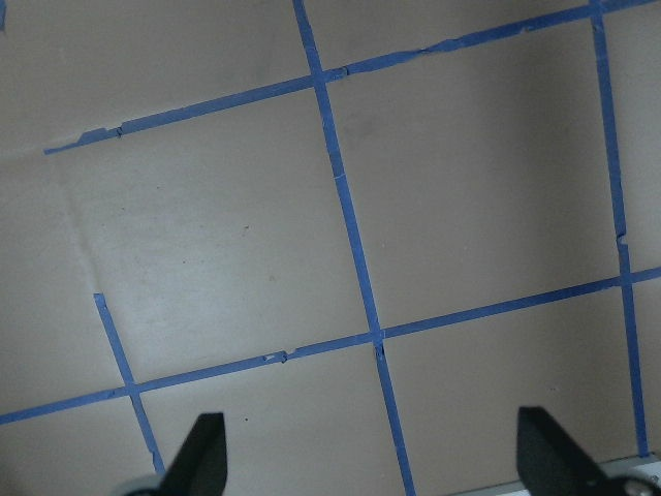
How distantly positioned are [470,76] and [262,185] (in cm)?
20.3

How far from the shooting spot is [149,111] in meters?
0.42

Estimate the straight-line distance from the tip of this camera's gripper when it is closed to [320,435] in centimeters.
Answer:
35.5

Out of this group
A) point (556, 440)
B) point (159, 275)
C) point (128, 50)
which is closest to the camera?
point (556, 440)

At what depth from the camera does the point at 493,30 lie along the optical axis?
1.323ft

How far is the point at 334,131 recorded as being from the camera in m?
0.42

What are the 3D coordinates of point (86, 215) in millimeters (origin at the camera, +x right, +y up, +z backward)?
(-225, 30, -439)

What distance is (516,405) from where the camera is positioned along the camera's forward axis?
0.48 metres

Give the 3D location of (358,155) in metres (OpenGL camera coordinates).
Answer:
(0.023, 0.082, -0.427)

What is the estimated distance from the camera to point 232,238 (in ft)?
1.46

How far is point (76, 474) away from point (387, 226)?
0.41 metres

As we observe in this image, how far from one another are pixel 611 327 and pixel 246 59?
1.376ft

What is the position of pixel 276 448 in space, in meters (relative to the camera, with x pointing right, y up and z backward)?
(-0.058, -0.206, -0.492)

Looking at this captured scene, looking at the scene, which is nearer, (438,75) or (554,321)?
(438,75)

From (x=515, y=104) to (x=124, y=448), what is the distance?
1.652 feet

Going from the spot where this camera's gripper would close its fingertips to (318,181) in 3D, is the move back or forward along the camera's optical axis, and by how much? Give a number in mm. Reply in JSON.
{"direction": "forward", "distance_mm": 272}

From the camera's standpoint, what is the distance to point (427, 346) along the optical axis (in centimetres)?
46.6

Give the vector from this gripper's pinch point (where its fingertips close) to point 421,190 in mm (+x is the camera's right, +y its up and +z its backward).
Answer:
(69, 109, -273)

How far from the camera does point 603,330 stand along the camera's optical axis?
1.516ft

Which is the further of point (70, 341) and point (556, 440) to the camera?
point (70, 341)

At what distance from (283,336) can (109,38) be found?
30.4 centimetres

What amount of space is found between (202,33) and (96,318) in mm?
281

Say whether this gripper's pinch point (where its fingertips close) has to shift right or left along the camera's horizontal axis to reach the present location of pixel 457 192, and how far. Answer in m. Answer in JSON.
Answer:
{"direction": "right", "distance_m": 0.100}

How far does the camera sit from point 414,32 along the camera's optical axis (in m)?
0.40

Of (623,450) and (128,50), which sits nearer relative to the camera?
(128,50)

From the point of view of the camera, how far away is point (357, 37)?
0.41 meters

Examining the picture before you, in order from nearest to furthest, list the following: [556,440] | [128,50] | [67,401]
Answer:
[556,440], [128,50], [67,401]
